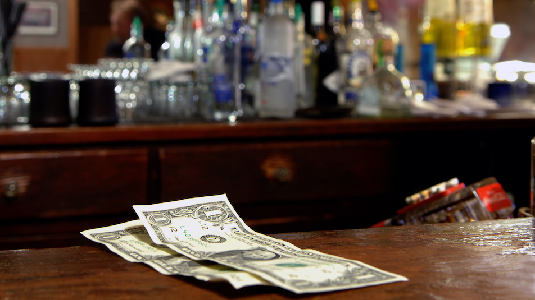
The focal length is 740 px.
> Estimate the camera's range to the black cup at 49,102.
[a] 8.6 ft [b] 4.4 ft [c] 32.0 ft [d] 16.6 ft
b
> the black cup at 49,102, width
0.3 ft
> What is the longest dimension of the wooden drawer at 276,170?
[a] 2.9 ft [b] 1.4 ft
b
> Checking: how far is the wooden drawer at 276,170 from my camera right now?
[a] 2.8 ft [b] 4.6 ft
b
> In this picture, how far from the camera is the bottle with blue cap at 277,58?
[a] 4.9 ft [b] 8.3 ft [c] 23.5 ft [d] 13.9 ft
a
> How far would I have to move to get from the wooden drawer at 276,170 to the bottle with blue cap at 277,58 in a straight line?
[a] 0.2 ft [b] 0.8 ft [c] 0.4 ft [d] 0.1 ft
b
